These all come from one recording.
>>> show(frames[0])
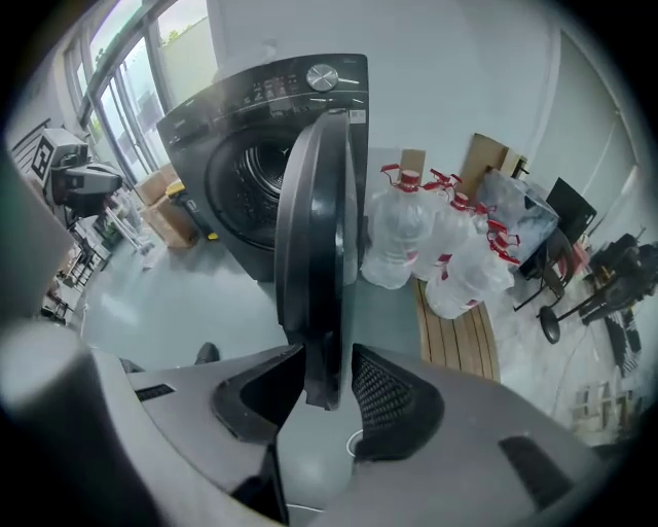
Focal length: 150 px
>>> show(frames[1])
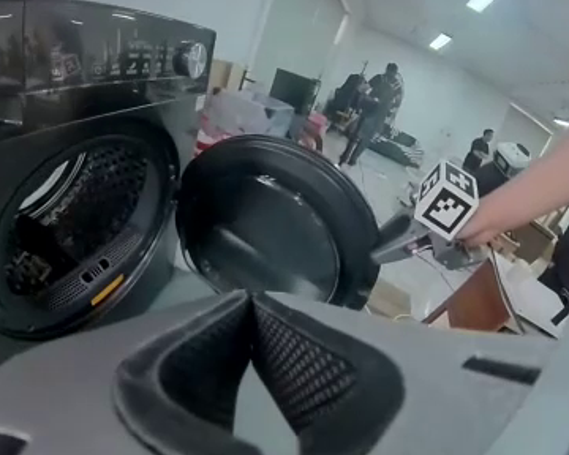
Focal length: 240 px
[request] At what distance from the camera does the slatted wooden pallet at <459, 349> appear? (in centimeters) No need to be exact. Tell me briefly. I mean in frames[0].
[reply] Maybe 62 centimeters.
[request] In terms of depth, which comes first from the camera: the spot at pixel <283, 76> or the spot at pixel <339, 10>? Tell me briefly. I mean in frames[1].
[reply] Closer: the spot at pixel <283, 76>
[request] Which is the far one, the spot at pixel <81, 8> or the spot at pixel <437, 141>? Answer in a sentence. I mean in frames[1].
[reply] That's the spot at pixel <437, 141>.
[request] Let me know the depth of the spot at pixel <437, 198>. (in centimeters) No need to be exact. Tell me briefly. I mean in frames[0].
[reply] Somewhere near 55 centimeters.
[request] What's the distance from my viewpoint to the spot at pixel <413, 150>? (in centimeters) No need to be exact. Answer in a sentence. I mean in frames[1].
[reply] It's roughly 532 centimeters from the lens.
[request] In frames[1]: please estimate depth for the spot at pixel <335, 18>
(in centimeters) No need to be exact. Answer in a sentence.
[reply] The depth is 343 centimeters.
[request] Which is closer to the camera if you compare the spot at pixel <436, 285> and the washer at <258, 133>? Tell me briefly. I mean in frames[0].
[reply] Looks like the washer at <258, 133>.
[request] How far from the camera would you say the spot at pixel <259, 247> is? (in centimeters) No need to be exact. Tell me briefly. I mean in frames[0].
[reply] About 62 centimeters.
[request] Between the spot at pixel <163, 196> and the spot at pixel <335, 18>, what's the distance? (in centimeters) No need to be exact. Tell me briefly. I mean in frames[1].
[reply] Best guess: 499 centimeters.
